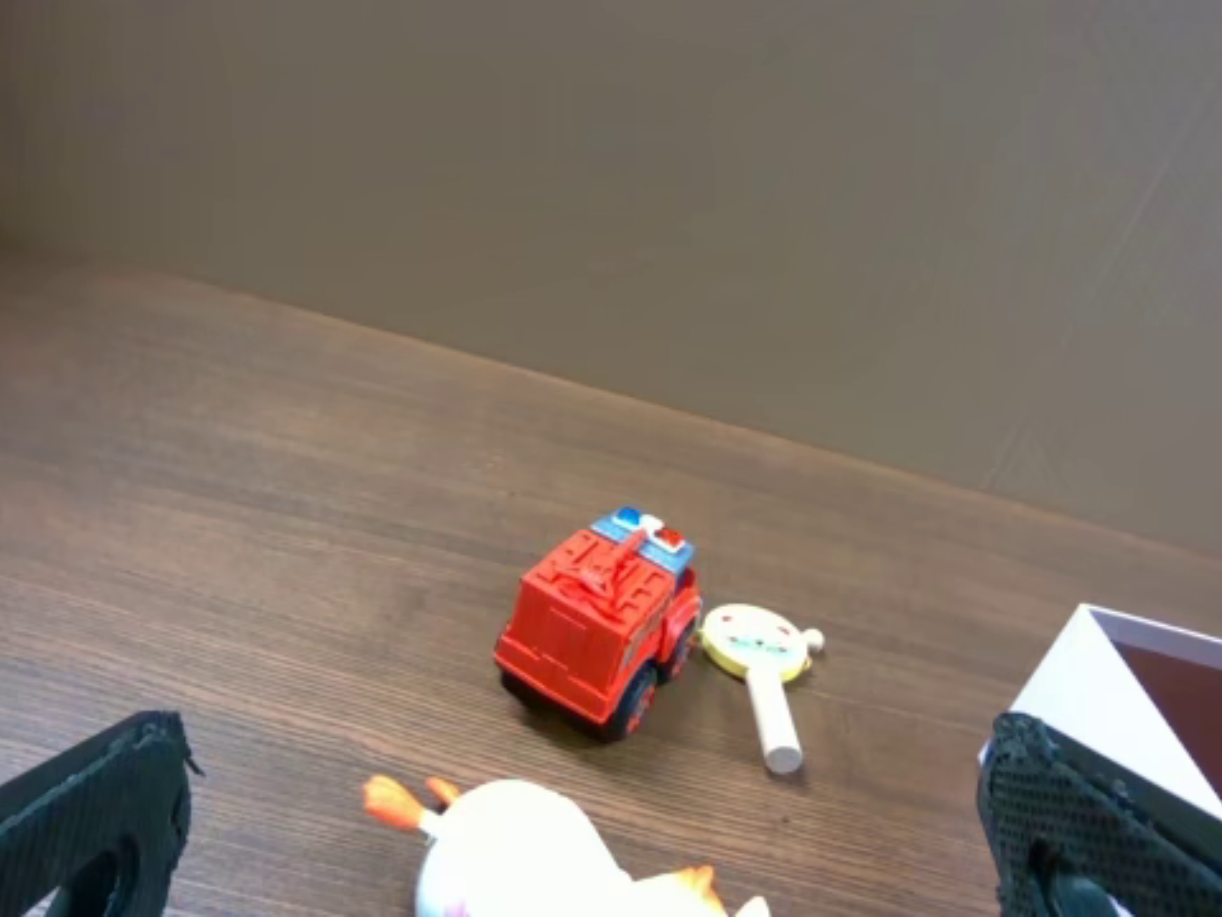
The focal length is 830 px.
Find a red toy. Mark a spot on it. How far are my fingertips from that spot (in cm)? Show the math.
Where the fingertips would meet: at (582, 753), depth ≈ 9.5 cm
Red toy: at (607, 607), depth ≈ 29.8 cm
Ahead = object depth - fingertip depth = 29.8 - 9.5 = 20.3 cm
Right of the fingertips ≈ 0.7 cm
Down from the fingertips ≈ 1.9 cm
Total distance = √(ahead² + right² + down²) = √(20.3² + 0.7² + 1.9²) = 20.4 cm
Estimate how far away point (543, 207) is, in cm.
57.3
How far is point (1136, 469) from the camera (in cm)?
60.3
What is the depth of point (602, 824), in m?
0.29
